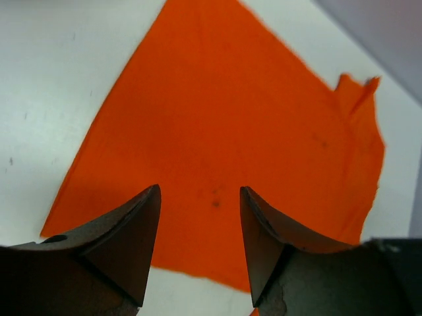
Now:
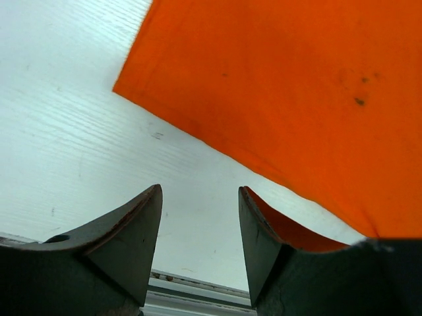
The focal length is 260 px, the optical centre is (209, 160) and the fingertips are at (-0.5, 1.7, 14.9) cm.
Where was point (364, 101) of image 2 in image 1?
[219, 204]
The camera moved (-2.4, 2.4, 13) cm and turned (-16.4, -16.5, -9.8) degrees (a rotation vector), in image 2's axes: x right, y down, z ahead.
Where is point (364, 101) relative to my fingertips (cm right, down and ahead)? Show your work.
Same point in image 1: (219, 204)
Lens distortion: small
Corrected for the turn = (219, 204) rotated by (16.4, 16.5, 9.8) degrees = (295, 137)
Disparity in x = 295 - 364 = -69 px
Pixels from centre = 295 - 209 = 86 px
Depth = (focal length * move right - pixels from centre * move ahead) / disparity = (260 * (-2.4) - 86 * 13) / (-69) = (-624 - 1118) / (-69) = -1742 / (-69) = 25.2 cm
Right of the camera: about 15.2 cm
Down from the camera: about -5.9 cm
From the fingertips = (right, down, depth) - fingertips = (15.2, -5.9, 25.2) - (-0.5, 1.7, 14.9) = (15.7, -7.6, 10.3) cm
Between the fingers? no
